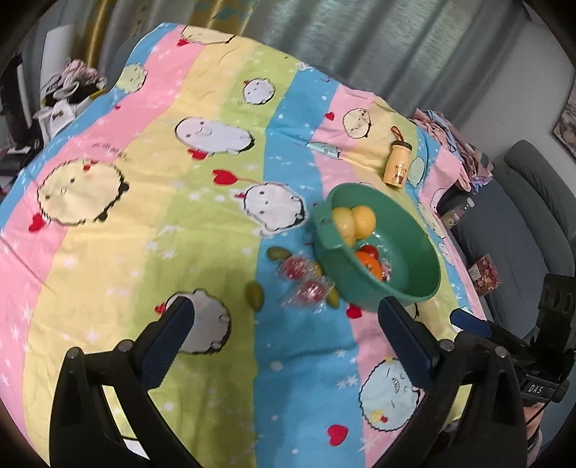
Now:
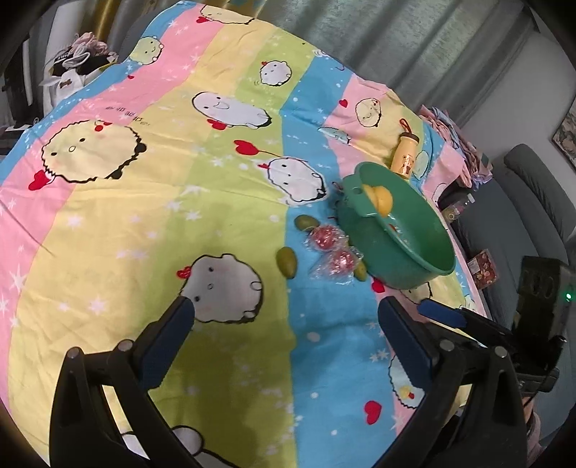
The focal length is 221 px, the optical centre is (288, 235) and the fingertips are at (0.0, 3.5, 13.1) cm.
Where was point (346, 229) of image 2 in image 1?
[319, 258]
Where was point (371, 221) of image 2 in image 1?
[338, 253]
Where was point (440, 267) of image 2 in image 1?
[418, 294]
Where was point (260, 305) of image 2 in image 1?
[227, 336]
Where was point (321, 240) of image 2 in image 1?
[291, 272]
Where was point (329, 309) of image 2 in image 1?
[296, 338]
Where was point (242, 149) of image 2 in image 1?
[220, 179]
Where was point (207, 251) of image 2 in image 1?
[180, 287]
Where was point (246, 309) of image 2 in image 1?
[213, 340]
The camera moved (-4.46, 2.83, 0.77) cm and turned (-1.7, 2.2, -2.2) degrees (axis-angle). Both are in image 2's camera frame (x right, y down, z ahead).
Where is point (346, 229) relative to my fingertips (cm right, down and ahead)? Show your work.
Same point in image 1: (319, 258)
Lens distortion: small
Corrected for the turn = (319, 258) rotated by (1.7, -2.2, 2.2) degrees = (310, 252)
Disparity in x = 310 - 346 = -36 px
Pixels from centre = 310 - 288 = 22 px
Depth = (focal length * move right - pixels from centre * move ahead) / disparity = (221 * (-4.46) - 22 * 0.77) / (-36) = (-985.66 - 16.94) / (-36) = -1002.6 / (-36) = 27.9 cm
Right of the camera ~ 7.5 cm
Down from the camera ~ -0.7 cm
Offset = (right, down, depth) - fingertips = (7.5, -0.7, 27.9) - (0.0, 3.5, 13.1) = (7.5, -4.2, 14.8) cm
Between the fingers? no
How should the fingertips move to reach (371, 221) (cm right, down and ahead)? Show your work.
Same point in image 1: (338, 253)
Lens distortion: too large to triangulate
Depth ~ 22.9 cm
Right of the camera ~ 9.0 cm
Down from the camera ~ -1.4 cm
Offset = (right, down, depth) - fingertips = (9.0, -1.4, 22.9) - (0.0, 3.5, 13.1) = (9.0, -4.9, 9.8) cm
Between the fingers? no
